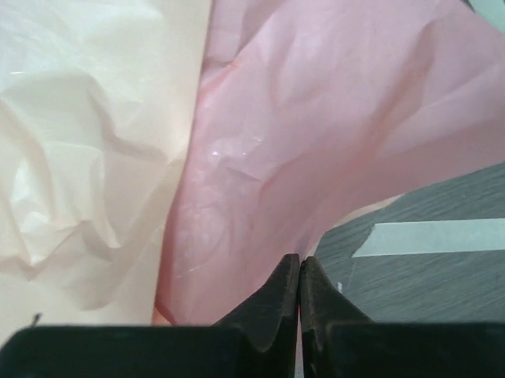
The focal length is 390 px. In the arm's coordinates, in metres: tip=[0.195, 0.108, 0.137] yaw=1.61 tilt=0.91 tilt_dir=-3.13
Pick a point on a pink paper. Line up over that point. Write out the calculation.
Pink paper: pixel (372, 97)
Where the gripper would land: (294, 251)
Error right in the picture ≈ 0.054 m
Error up in the picture ≈ 0.108 m
Picture right, in the arm's axes = (cos(yaw), sin(yaw)) = (cos(1.61), sin(1.61)) = (-0.039, 0.999)
Picture up, in the arm's axes = (-sin(yaw), cos(yaw)) = (-0.999, -0.039)
Move = error right × picture right + error up × picture up = 0.054 × (-0.039, 0.999) + 0.108 × (-0.999, -0.039) = (-0.110, 0.050) m
Target = tip + move = (0.195, 0.108) + (-0.110, 0.050) = (0.085, 0.158) m
Length of the move = √((-0.110)² + 0.050²) = 0.121 m
Lined up to begin with (within 0.02 m)? 0.121 ≥ 0.02, so no
